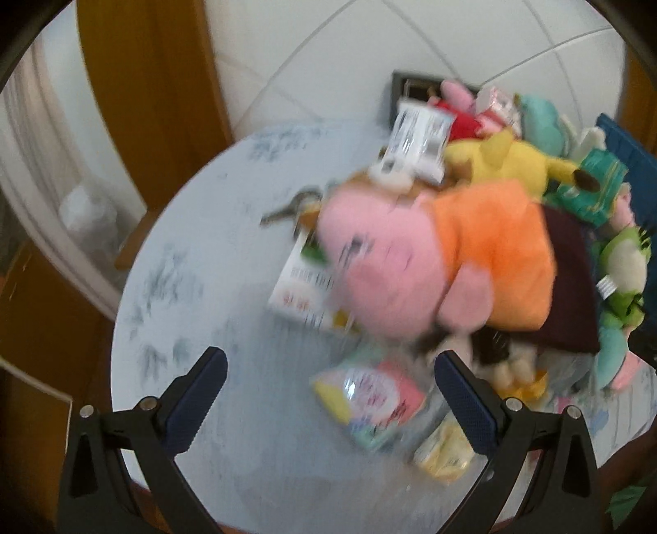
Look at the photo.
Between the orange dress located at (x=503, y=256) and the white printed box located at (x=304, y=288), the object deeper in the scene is the white printed box.
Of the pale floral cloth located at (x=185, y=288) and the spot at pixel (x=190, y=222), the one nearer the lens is the pale floral cloth located at (x=185, y=288).
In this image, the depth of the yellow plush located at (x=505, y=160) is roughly 263 millimeters.
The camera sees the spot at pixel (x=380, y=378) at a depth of 206 millimeters.
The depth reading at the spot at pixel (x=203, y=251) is 370 millimeters.
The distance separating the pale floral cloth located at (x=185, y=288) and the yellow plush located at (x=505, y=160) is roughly 501 millimeters.
